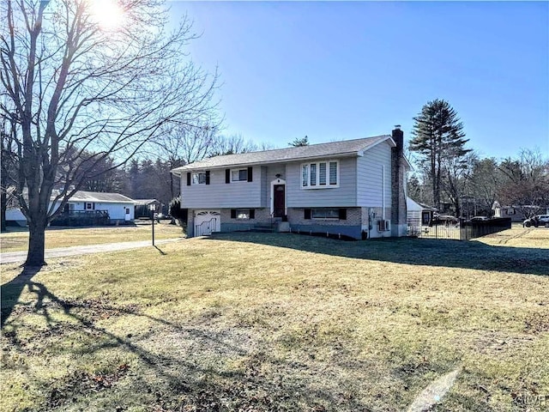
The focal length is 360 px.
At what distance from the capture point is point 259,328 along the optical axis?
536cm

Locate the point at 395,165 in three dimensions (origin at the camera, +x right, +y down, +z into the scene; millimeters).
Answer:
(7750, -2602, 22938)

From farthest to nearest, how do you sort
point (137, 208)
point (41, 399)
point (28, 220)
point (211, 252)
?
point (137, 208)
point (211, 252)
point (28, 220)
point (41, 399)

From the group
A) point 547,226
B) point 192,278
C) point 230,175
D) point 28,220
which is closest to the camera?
point 192,278

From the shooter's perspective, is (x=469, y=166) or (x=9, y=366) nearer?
(x=9, y=366)

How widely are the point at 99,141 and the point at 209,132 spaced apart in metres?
3.51

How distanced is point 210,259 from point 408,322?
798cm

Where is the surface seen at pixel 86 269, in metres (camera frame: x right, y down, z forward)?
(-5.61, 1.88, 10.71)

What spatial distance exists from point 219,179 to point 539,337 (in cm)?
2140

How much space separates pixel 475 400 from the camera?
3289mm

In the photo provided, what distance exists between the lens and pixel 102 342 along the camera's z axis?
4.95 metres

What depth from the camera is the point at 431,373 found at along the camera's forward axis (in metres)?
3.80

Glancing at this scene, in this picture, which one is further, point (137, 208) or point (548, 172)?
point (137, 208)

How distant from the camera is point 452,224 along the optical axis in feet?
126

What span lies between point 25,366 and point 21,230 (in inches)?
1463

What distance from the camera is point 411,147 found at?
52.9 metres

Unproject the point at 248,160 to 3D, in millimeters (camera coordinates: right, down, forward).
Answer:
(-1734, -3042, 23812)

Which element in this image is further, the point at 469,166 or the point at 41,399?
the point at 469,166

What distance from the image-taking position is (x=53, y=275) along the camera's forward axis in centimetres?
992

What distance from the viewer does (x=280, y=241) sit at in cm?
1695

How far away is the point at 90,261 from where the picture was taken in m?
12.1

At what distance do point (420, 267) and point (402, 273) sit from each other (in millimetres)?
1437

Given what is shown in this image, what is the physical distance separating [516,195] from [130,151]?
1891 inches
